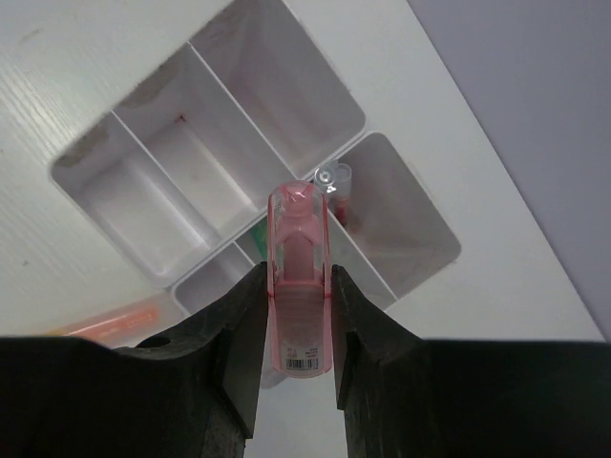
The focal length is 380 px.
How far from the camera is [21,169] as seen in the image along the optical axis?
0.25 m

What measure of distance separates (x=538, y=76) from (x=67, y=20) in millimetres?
394

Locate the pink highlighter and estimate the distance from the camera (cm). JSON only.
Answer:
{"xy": [298, 277], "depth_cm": 13.3}

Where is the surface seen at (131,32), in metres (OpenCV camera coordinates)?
(-0.140, -0.148, 0.284)

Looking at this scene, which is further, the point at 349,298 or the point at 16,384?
the point at 349,298

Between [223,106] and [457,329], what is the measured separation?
322 mm

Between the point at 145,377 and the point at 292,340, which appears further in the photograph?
the point at 292,340

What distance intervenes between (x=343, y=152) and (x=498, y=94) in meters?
0.27

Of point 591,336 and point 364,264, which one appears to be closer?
point 364,264

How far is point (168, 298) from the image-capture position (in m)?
0.28

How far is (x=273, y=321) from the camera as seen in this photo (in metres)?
0.14

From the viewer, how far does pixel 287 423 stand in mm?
317

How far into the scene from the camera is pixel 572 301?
461mm

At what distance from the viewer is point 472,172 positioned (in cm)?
40.8

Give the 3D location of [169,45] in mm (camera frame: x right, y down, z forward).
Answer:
(-114, -144, 294)

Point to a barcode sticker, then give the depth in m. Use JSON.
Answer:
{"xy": [301, 363], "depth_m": 0.145}

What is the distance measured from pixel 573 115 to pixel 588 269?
0.663 ft

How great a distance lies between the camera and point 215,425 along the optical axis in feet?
0.23

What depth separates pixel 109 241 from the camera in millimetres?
271
